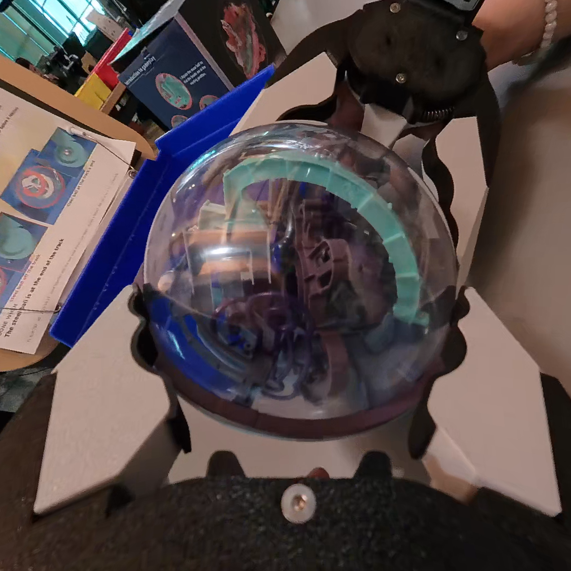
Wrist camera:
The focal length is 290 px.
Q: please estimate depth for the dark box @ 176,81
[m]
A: 0.455
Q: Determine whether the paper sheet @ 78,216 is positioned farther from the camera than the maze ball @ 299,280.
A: Yep
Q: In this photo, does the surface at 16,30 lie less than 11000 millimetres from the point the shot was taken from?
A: Yep
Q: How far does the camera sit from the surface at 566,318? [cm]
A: 14.9
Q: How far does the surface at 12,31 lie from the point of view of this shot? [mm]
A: 4976
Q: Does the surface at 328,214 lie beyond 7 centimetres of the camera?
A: Yep
